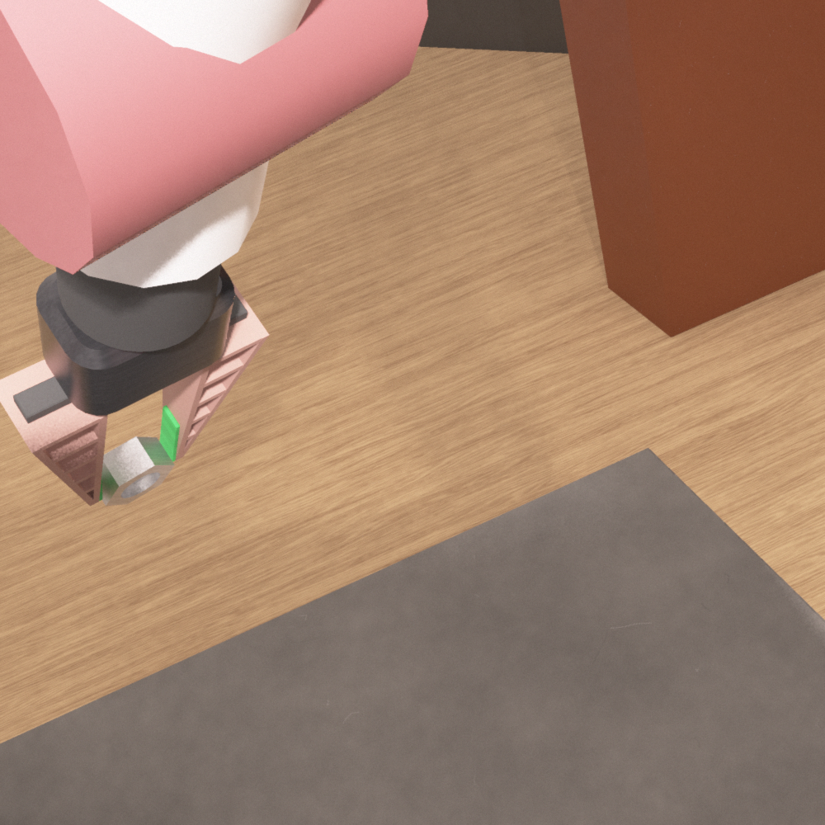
What's the z-distance of the nut at (134, 469) from the camera (cm)? Tell me briefly.
Approximately 49.2cm.
Depth of the surface at (124, 468) from the viewer (cm)? Tell me briefly.
The surface at (124, 468) sits about 49.1cm away.
how far is the nut at (134, 469) from the surface at (187, 454) in real life
Measure in cm. Tell me briefly.
My estimate is 160.6cm.
